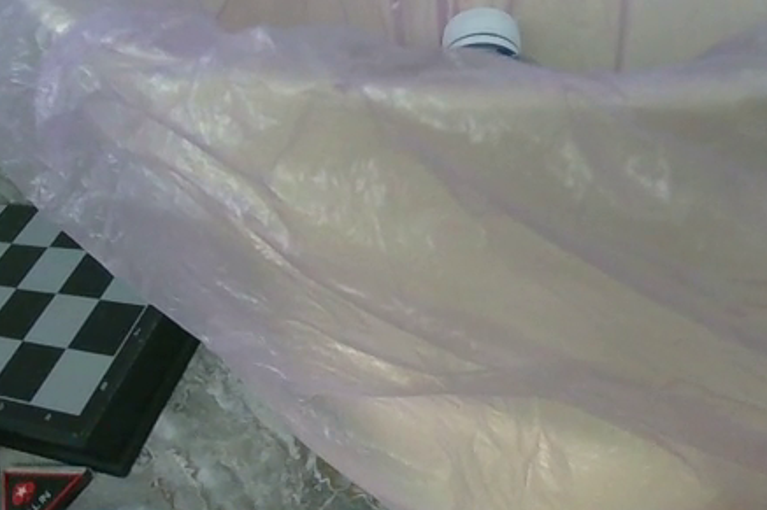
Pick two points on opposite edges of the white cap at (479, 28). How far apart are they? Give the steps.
Actual size ≈ 2.9 cm
Edges: (447, 24), (520, 35)
Apparent size = √((520 - 447)² + (35 - 24)²) = 74 px
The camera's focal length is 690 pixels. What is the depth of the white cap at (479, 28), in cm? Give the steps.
Depth = focal length × actual size / apparent size = 690 × 2.9 / 74 = 27.0 cm
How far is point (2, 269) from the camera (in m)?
0.502
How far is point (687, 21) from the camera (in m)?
0.287
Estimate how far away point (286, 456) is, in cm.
38.9
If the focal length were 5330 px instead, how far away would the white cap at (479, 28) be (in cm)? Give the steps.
Depth = focal length × actual size / apparent size = 5330 × 2.9 / 74 = 208.9 cm
